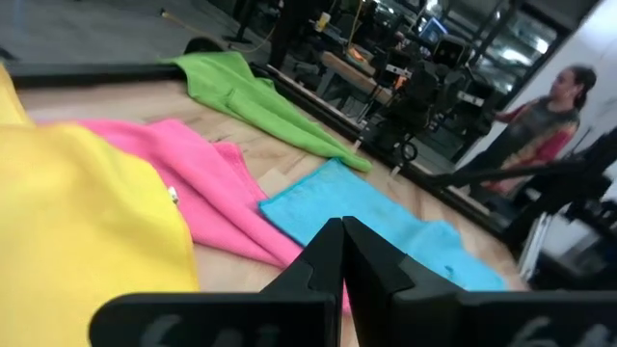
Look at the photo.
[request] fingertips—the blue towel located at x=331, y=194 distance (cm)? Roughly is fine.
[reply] 36
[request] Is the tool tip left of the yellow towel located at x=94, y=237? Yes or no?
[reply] No
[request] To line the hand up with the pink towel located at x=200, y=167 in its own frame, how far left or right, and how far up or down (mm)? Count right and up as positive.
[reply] (-126, -45)
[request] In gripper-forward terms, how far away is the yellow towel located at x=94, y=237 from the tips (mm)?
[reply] 88
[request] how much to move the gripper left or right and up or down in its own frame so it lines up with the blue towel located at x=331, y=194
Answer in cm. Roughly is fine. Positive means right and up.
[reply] (2, -13)
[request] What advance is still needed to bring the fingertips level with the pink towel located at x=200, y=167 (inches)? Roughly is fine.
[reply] 8
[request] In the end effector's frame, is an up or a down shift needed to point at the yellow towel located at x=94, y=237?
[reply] down
